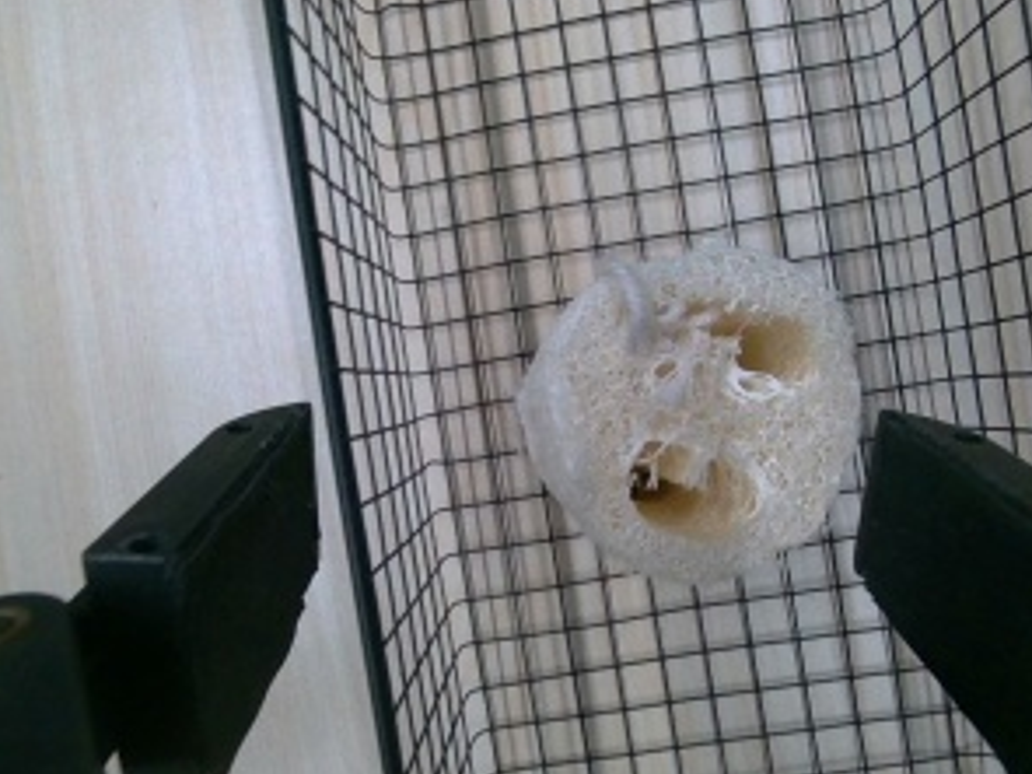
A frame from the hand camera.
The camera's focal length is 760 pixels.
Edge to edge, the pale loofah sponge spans 2.4 in.
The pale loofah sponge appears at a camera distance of 5.3 in.
